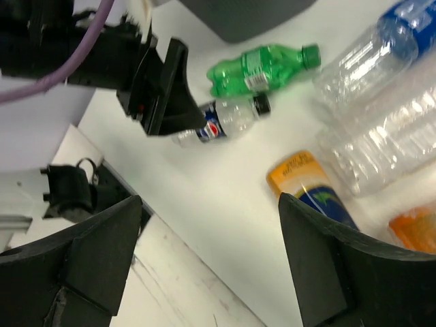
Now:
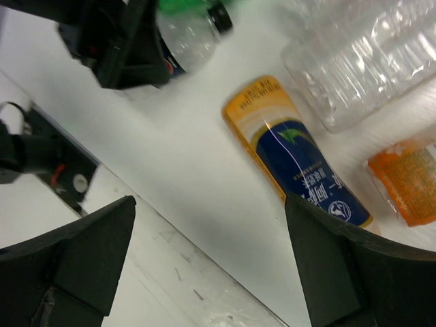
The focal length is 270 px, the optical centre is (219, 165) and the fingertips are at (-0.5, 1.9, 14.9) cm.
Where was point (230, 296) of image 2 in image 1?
out of view
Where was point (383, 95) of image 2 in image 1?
[395, 171]
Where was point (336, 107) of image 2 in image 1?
[359, 178]
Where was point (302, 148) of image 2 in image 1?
[333, 208]
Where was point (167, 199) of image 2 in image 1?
[211, 248]
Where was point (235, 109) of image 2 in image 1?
[278, 174]
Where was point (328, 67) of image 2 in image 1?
[351, 147]
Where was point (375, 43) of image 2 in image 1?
[386, 133]
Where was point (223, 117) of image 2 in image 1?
[268, 181]
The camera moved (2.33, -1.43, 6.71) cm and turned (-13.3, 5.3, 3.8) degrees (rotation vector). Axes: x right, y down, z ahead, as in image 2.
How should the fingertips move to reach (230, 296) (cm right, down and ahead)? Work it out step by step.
In image 1: out of view, so can't triangulate
Depth ≈ 32.4 cm
Right of the camera ≈ 1.4 cm
Down from the camera ≈ 15.9 cm
From the fingertips = (right, down, depth) - fingertips = (1.4, 15.9, 32.4) - (-0.5, 1.9, 14.9) = (1.9, 14.0, 17.5) cm
Between the fingers? no
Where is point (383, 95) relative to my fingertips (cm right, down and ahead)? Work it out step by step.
In image 1: (395, 171)
Lens distortion: small, but there's too little parallax to triangulate reliably
Depth ≈ 18.8 cm
Right of the camera ≈ 11.6 cm
Down from the camera ≈ -4.9 cm
From the fingertips = (right, down, depth) - fingertips = (11.6, -4.9, 18.8) - (-0.5, 1.9, 14.9) = (12.1, -6.8, 3.9) cm
Between the fingers? no
